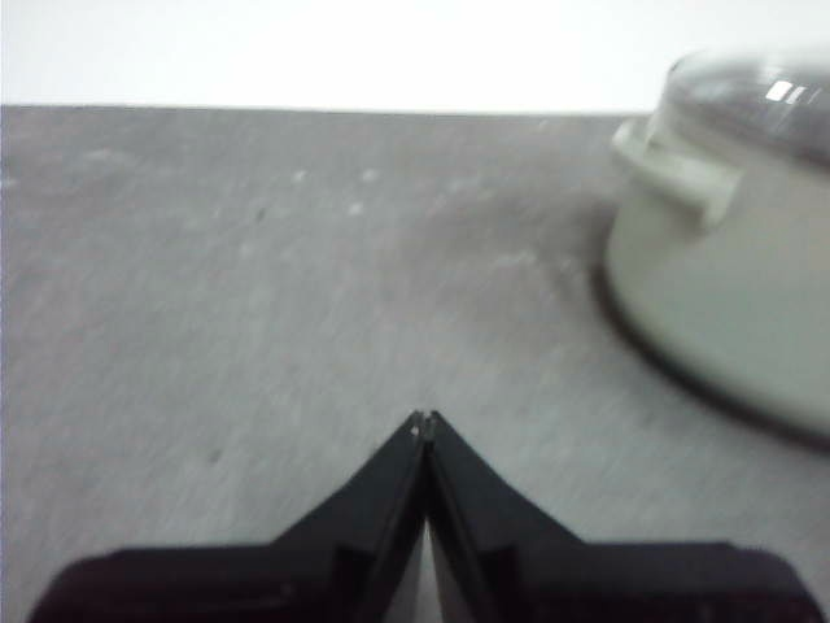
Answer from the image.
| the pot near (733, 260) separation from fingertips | 8.5 inches |
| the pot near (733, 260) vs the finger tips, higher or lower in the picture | higher |
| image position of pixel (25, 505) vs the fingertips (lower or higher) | lower |
